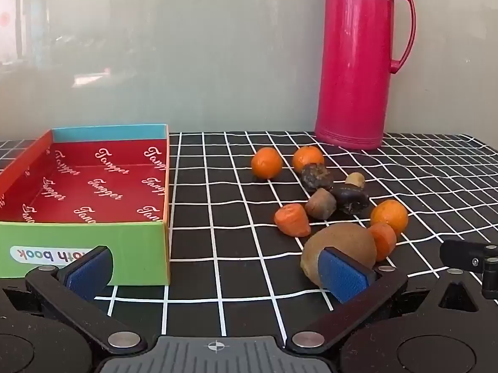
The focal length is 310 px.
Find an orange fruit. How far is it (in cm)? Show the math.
Position in the image: (266, 163)
Edges: (252, 172), (279, 154)
Span in the image = √((279 - 252)² + (172 - 154)²) = 32 px
Real span ≈ 4.0 cm
Depth = focal length × real span / span in the image = 310 × 4.0 / 32 = 38.8 cm
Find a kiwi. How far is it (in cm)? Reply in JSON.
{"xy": [350, 238], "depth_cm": 21.0}
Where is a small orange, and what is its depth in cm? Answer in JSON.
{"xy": [390, 212], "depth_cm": 26.0}
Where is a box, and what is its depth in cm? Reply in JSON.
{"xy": [82, 189], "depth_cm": 35.1}
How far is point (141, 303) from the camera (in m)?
0.20
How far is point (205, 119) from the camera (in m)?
0.59
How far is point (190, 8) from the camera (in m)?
0.51
